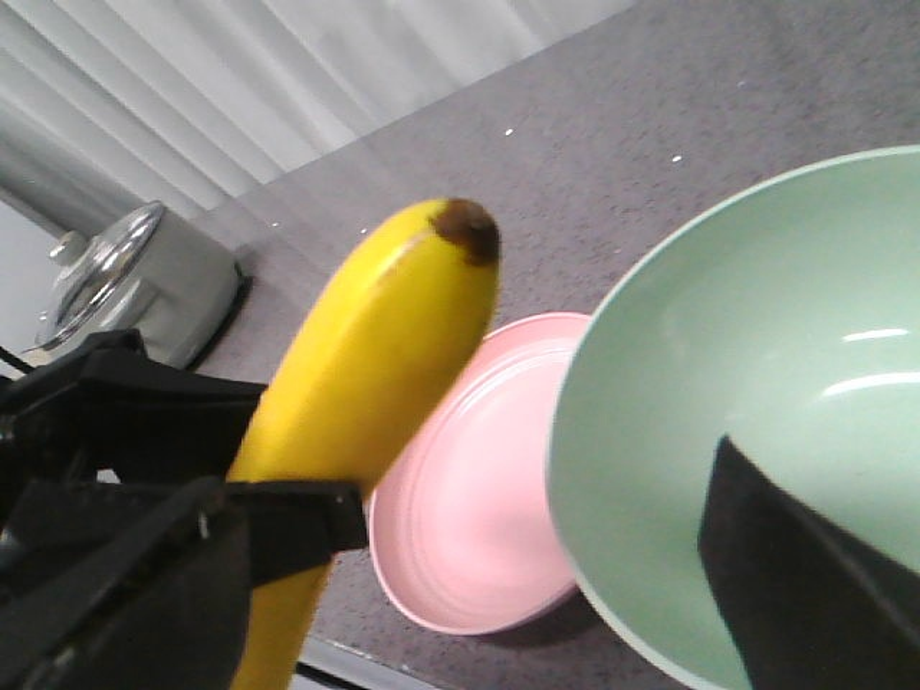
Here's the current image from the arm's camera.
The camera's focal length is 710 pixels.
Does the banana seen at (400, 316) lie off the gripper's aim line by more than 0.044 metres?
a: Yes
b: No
b: No
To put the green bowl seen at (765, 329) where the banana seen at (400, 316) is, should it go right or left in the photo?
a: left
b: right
a: left
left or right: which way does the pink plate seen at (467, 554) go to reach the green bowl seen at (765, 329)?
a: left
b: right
b: right
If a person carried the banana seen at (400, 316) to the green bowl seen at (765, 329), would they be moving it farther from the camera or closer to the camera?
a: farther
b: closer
a: farther
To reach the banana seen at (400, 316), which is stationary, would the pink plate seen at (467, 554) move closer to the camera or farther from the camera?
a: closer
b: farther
a: closer
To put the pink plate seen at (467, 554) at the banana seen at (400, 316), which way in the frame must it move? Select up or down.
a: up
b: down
a: up
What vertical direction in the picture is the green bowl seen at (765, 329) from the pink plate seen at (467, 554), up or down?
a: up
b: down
a: up
